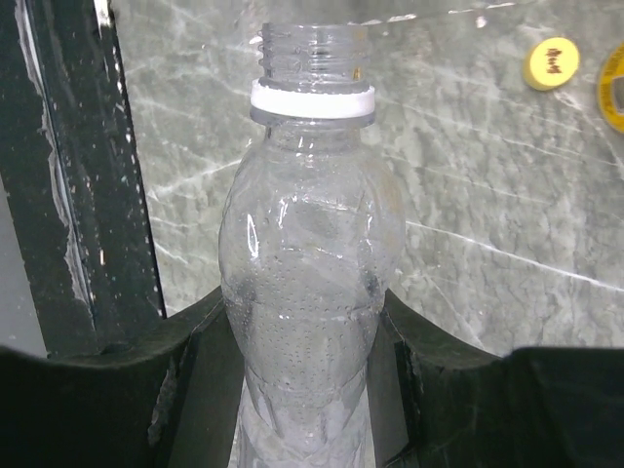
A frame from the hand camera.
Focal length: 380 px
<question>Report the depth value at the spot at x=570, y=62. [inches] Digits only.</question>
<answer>9.3</answer>
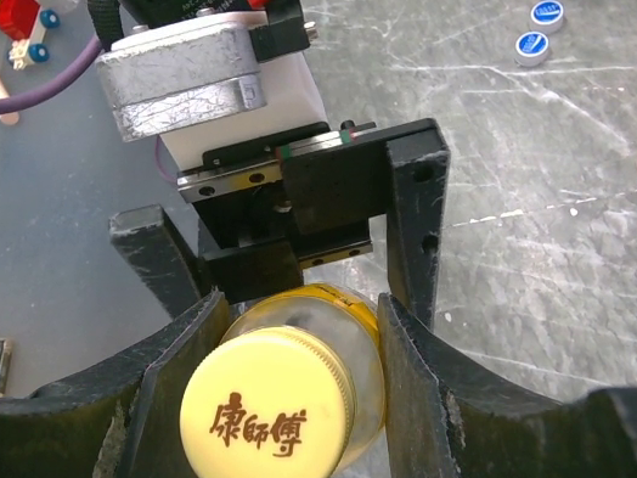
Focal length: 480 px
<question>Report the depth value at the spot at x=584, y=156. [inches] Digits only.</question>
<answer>16.9</answer>
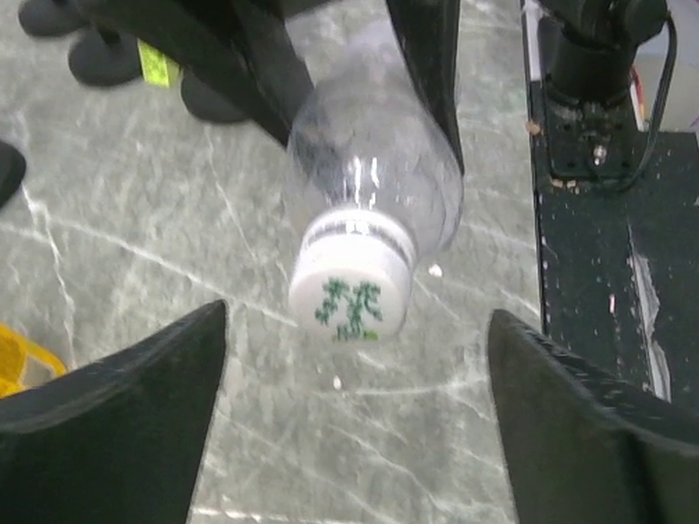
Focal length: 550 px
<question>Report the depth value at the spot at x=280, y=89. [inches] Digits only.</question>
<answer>7.1</answer>
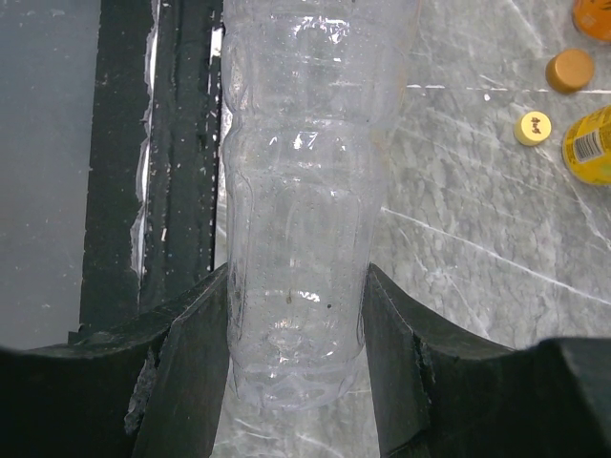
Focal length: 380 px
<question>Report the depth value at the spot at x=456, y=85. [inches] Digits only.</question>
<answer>14.2</answer>
